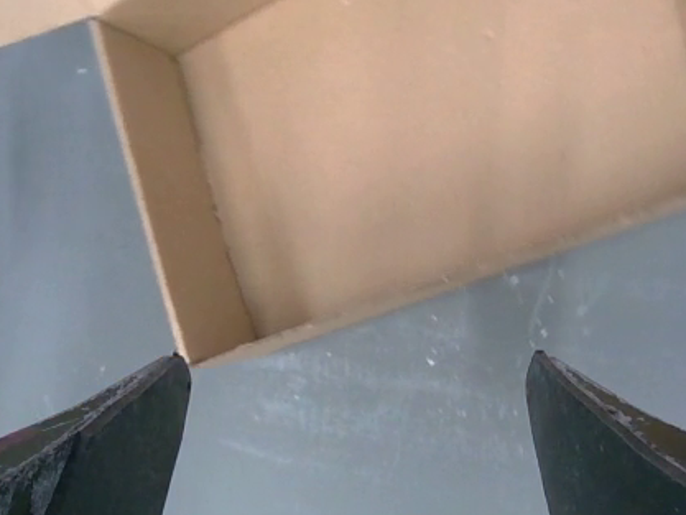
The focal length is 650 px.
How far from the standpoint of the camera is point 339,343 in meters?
0.34

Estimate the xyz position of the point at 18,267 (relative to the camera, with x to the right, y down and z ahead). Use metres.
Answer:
(-0.211, 0.007, 0.428)

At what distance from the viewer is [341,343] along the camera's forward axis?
1.098ft

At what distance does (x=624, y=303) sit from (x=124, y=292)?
0.28 metres

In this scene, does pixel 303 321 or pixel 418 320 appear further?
pixel 303 321

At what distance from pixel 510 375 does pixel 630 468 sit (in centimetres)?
21.4

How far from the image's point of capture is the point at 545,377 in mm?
134

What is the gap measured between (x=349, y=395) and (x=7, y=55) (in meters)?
0.32

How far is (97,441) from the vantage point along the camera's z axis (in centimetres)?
10.0

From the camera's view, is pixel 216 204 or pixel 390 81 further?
pixel 216 204

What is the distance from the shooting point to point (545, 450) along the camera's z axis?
13.3 cm

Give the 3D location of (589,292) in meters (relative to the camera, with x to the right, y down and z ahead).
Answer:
(0.112, 0.016, 0.286)

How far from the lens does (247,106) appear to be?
361 millimetres

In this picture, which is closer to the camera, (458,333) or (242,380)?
(458,333)

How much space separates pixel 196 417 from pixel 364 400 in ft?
0.34

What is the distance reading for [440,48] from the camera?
1.042 ft

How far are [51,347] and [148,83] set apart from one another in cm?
18.5

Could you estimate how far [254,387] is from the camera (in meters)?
0.35

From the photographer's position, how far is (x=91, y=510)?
9.7cm

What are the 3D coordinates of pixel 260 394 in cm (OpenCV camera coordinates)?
(-4.5, 7.5, 35.3)

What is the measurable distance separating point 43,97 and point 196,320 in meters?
0.21

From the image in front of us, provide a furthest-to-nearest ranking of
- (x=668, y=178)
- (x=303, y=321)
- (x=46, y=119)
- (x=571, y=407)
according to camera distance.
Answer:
(x=46, y=119)
(x=303, y=321)
(x=668, y=178)
(x=571, y=407)

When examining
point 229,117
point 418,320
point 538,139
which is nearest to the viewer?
point 538,139
